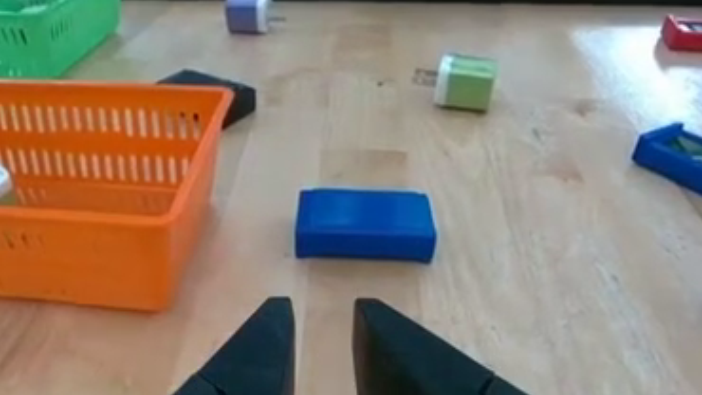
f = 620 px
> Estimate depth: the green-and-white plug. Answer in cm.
38.3
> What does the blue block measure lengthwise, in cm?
6.1
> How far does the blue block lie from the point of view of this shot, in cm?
27.5
